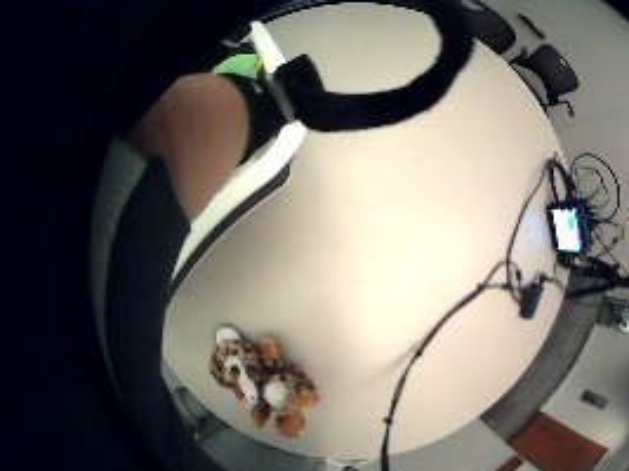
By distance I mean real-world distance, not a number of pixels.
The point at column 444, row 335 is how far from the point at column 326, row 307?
~19.6 centimeters
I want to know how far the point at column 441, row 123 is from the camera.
~24.0 centimeters
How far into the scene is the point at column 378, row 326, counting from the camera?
~24.0 centimeters
